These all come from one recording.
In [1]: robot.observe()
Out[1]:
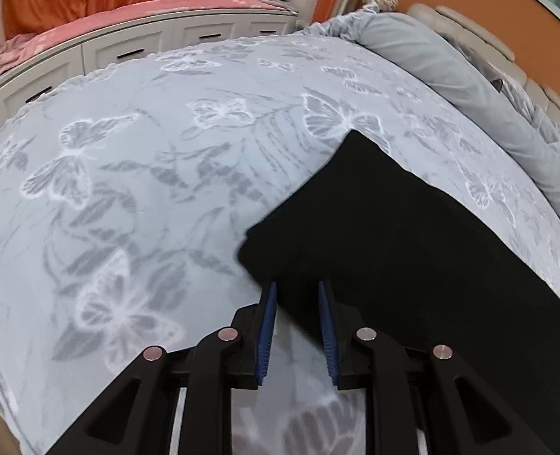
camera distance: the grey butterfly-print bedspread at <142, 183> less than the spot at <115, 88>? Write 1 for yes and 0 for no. 1
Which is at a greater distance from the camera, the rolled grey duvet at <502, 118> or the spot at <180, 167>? the rolled grey duvet at <502, 118>
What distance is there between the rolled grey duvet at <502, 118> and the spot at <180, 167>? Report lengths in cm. roughly 93.0cm
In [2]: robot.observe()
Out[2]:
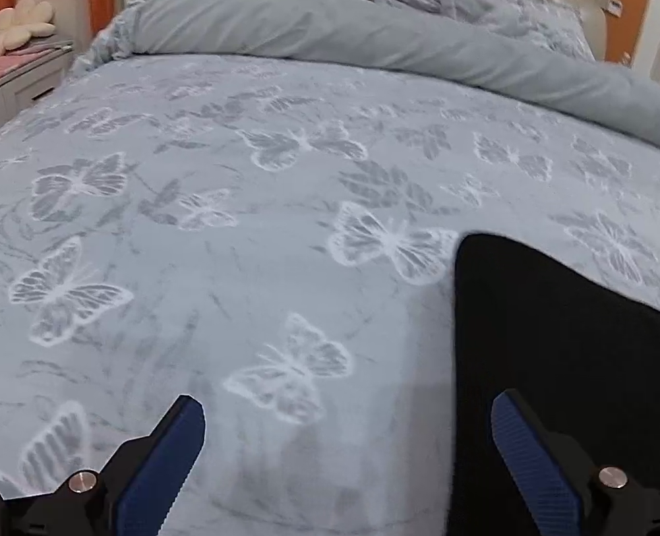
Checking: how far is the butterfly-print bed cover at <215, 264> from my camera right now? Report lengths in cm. roughly 30.8cm
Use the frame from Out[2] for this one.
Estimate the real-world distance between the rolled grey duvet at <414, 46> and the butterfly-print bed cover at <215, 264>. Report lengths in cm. roughly 76.2cm
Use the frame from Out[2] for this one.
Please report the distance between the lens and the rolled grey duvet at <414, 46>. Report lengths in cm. roughly 81.2cm
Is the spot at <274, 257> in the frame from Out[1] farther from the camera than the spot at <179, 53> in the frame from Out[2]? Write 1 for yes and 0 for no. 0
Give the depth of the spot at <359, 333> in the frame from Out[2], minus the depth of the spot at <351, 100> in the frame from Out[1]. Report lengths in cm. -7.9cm
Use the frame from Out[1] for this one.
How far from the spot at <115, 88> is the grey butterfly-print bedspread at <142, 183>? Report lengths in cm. roughly 20.6cm
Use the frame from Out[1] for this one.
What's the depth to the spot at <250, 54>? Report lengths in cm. roughly 38.0cm
